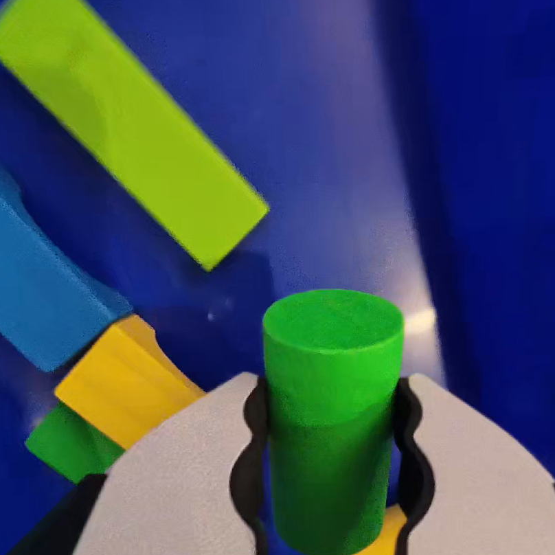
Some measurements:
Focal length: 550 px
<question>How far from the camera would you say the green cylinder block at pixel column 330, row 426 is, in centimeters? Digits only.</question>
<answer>11.4</answer>
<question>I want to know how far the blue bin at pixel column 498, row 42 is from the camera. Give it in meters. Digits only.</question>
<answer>0.162</answer>
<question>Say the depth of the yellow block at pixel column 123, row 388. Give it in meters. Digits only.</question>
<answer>0.182</answer>
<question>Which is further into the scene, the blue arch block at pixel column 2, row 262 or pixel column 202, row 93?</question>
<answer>pixel column 202, row 93</answer>
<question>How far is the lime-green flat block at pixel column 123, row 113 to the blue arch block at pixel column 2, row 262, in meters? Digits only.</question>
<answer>0.059</answer>
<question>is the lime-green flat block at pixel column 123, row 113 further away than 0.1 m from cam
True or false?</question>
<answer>True</answer>
